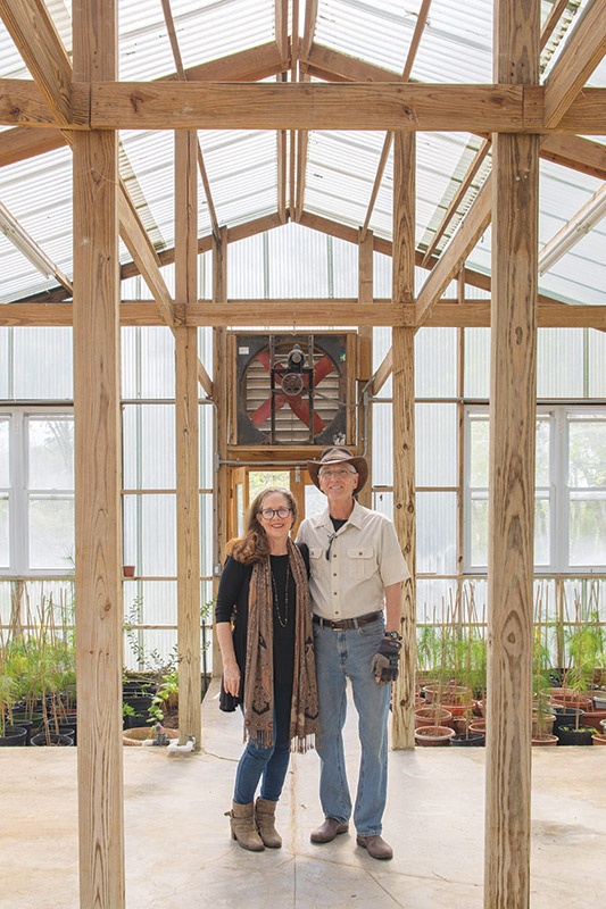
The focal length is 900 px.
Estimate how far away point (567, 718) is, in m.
7.00
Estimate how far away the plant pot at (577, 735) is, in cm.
659.4
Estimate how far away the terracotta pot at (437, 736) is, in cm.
642.4
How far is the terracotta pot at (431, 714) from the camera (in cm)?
691.0
